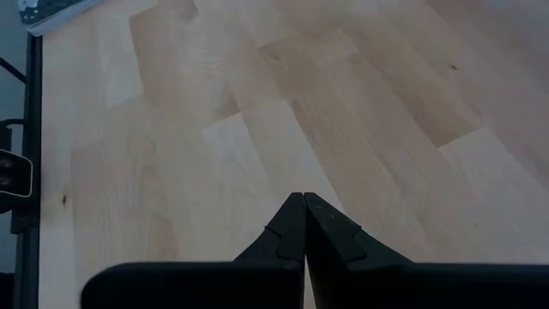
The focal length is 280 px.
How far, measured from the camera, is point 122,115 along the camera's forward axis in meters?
0.286

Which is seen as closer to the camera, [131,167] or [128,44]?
[131,167]

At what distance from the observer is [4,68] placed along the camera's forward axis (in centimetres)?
34.9

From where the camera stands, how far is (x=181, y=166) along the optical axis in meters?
0.248

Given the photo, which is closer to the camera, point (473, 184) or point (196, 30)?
point (473, 184)

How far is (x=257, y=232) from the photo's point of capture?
213 millimetres

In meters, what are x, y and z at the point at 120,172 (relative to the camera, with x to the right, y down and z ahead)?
(-0.145, 0.015, 0.256)

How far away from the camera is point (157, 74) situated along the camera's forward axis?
303mm

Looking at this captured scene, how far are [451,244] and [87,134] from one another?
0.339 meters

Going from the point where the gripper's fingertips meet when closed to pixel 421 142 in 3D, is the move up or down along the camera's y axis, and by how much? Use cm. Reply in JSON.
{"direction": "up", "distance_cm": 3.0}

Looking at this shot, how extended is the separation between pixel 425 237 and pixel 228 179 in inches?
6.12

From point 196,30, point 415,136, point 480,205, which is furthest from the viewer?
point 196,30

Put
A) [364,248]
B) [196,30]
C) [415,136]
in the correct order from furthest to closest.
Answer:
[196,30] → [415,136] → [364,248]

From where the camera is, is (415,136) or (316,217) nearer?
(316,217)

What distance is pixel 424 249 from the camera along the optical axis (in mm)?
189

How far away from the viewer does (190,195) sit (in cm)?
23.5

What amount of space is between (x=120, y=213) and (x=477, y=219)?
28.0cm

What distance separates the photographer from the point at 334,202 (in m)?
0.212

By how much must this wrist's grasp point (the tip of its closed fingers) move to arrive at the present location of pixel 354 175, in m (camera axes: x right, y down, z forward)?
(0.051, -0.004, 0.109)

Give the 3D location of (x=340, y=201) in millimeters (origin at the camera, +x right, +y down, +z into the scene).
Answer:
(48, 34, 212)

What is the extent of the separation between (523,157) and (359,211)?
5.04 inches

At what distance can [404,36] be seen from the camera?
270 millimetres

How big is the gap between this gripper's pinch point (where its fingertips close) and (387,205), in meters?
0.121

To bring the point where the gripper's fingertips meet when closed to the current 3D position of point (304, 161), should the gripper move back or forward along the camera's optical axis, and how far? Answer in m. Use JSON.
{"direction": "forward", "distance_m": 0.121}

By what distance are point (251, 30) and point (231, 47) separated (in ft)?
0.104

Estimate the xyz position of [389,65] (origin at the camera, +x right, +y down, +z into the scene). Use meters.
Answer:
(0.106, -0.085, 0.258)

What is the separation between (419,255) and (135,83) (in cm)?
31.5
